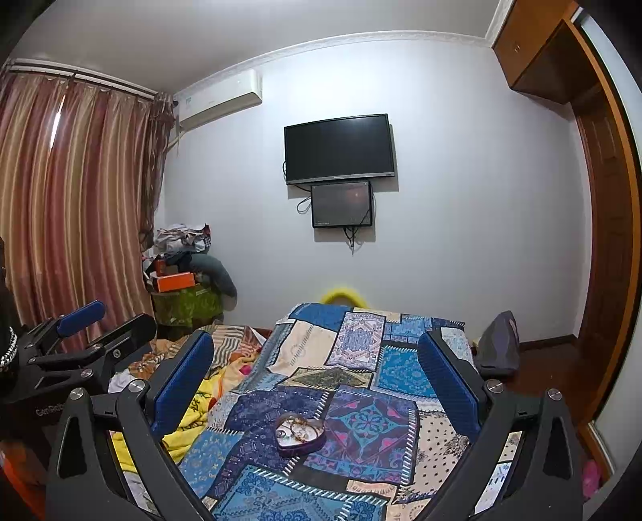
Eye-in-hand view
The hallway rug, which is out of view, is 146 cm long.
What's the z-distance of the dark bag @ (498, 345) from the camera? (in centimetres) 117
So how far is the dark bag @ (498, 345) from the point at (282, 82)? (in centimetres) 242
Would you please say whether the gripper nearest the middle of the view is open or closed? It is open.
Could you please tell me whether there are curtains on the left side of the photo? Yes, there are striped curtains on the left.
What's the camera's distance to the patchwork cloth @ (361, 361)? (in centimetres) 76
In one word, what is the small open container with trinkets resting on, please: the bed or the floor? Bed
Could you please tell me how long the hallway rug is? 146 cm
